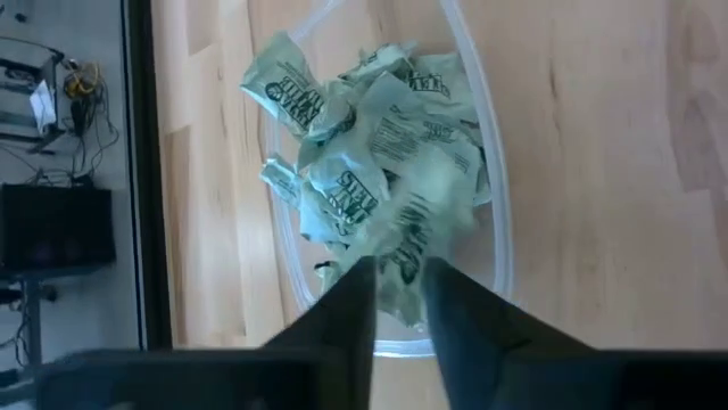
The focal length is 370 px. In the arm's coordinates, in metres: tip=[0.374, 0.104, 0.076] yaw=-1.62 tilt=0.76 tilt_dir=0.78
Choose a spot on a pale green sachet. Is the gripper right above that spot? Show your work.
Pale green sachet: at (406, 246)
Spot straight below the gripper: (476, 267)
Gap right in the picture ~ -0.009 m
Gap up in the picture ~ 0.009 m
Picture right, in the arm's axes = (cos(yaw), sin(yaw)) = (cos(-1.62), sin(-1.62)) = (-0.049, -0.999)
Picture up, in the arm's axes = (-sin(yaw), cos(yaw)) = (0.999, -0.049)
Move = gap right * picture right + gap up * picture up = -0.009 * (-0.049, -0.999) + 0.009 * (0.999, -0.049) = (0.009, 0.009) m
Goal = tip + move = (0.374, 0.104) + (0.009, 0.009) = (0.383, 0.113) m
Distance to move = sqrt(0.009**2 + 0.009**2) = 0.013 m
Lined up (within 0.02 m)? 0.013 < 0.02, so yes
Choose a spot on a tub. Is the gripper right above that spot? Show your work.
Tub: at (494, 216)
Spot straight below the gripper: (476, 267)
Gap right in the picture ~ 0.010 m
Gap up in the picture ~ 0.022 m
Picture right, in the arm's axes = (cos(yaw), sin(yaw)) = (cos(-1.62), sin(-1.62)) = (-0.049, -0.999)
Picture up, in the arm's axes = (-sin(yaw), cos(yaw)) = (0.999, -0.049)
Move = gap right * picture right + gap up * picture up = 0.010 * (-0.049, -0.999) + 0.022 * (0.999, -0.049) = (0.021, -0.011) m
Goal = tip + move = (0.374, 0.104) + (0.021, -0.011) = (0.395, 0.093) m
Distance to move = sqrt(0.021**2 + (-0.011)**2) = 0.024 m
Lined up (within 0.02 m)? 0.024 >= 0.02, so no
